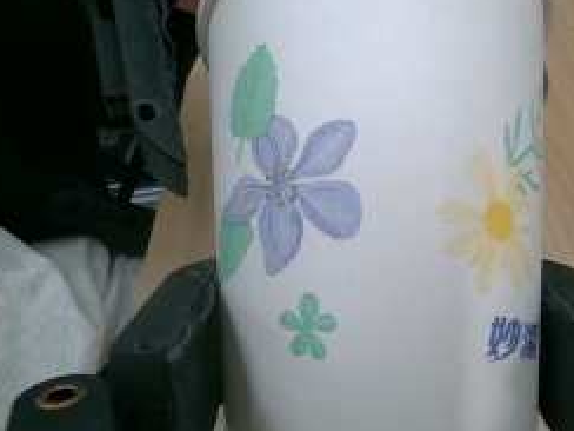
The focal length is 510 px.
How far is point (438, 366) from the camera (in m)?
0.07
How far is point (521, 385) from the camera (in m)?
0.08
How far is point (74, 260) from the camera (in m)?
0.30
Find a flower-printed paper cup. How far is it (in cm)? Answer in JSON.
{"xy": [377, 81], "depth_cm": 7.1}
